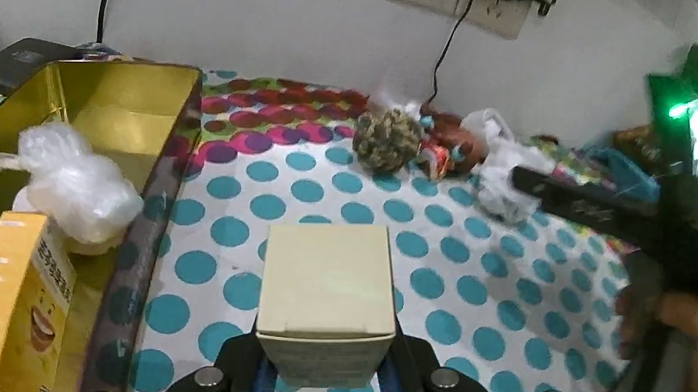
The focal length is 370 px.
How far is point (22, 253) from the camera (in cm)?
11.8
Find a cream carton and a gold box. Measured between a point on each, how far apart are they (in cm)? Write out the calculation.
Cream carton: at (325, 303), depth: about 7.5 cm
Gold box: at (131, 79), depth: about 26.4 cm
Offset in the image plane: about 20.3 cm
Depth offset = 26.4 - 7.5 = 18.9 cm
Total distance = sqrt(offset in the image plane^2 + depth offset^2) = sqrt(20.3^2 + 18.9^2) = 27.7 cm
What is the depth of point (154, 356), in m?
0.16
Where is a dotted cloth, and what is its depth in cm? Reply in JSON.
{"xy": [453, 273], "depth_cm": 23.9}
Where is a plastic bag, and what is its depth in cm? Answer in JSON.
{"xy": [71, 182], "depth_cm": 13.0}
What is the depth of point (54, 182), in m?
0.13
